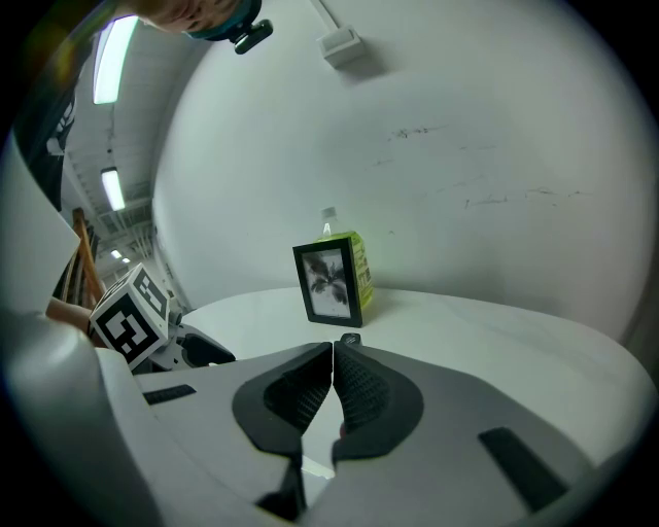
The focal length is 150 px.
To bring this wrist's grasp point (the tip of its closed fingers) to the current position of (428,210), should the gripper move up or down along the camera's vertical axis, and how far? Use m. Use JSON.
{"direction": "up", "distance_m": 0.157}

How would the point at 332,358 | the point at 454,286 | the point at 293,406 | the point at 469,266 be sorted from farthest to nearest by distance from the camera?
the point at 454,286 > the point at 469,266 > the point at 332,358 > the point at 293,406

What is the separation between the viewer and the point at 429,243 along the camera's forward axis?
286 mm

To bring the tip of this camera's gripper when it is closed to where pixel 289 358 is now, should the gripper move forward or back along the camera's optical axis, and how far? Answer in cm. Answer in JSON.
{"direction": "back", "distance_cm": 2.5}

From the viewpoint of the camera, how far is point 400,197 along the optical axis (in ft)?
0.93

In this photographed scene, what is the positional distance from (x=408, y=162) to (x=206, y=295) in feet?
5.60

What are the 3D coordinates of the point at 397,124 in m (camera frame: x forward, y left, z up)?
(0.228, -0.124, 0.271)

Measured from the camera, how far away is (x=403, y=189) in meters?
0.28

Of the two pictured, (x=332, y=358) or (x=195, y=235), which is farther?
(x=195, y=235)

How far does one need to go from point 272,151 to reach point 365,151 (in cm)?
27.2

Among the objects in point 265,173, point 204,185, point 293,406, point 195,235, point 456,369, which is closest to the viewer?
point 293,406

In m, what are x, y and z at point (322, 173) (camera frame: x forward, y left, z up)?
(0.336, 0.025, 0.213)

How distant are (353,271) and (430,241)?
181mm

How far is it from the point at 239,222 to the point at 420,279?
2.115 feet

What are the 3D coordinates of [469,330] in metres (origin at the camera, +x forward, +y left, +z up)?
(0.174, -0.197, -0.098)

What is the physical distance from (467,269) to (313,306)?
1.066ft

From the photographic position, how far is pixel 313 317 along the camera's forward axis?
11.80 inches

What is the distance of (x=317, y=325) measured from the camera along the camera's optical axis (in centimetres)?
29.0

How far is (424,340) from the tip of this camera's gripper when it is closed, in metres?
0.17

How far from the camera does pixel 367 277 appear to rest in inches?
11.91

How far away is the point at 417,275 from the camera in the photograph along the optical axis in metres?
0.32

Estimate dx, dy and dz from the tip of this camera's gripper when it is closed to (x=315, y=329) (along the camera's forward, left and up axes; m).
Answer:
(0.173, 0.027, -0.071)

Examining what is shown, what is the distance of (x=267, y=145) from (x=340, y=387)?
55.0 cm

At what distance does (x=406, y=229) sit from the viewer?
0.30 meters

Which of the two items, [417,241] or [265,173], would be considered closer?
[417,241]

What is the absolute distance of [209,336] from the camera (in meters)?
0.32

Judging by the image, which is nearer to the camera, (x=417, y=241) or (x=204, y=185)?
(x=417, y=241)
